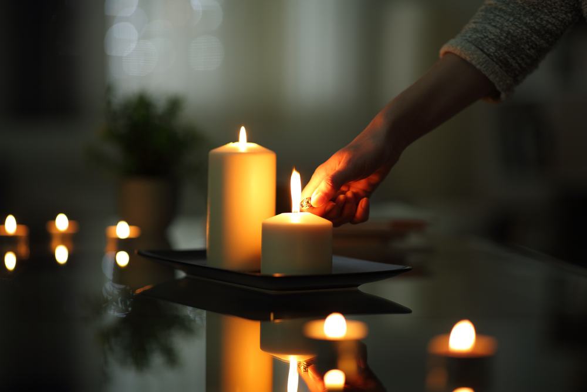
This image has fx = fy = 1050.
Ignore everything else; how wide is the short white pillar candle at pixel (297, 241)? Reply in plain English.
I'd put it at 0.07 metres.
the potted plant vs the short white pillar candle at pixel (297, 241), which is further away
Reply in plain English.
It would be the potted plant.
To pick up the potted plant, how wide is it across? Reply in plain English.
0.19 metres or so.
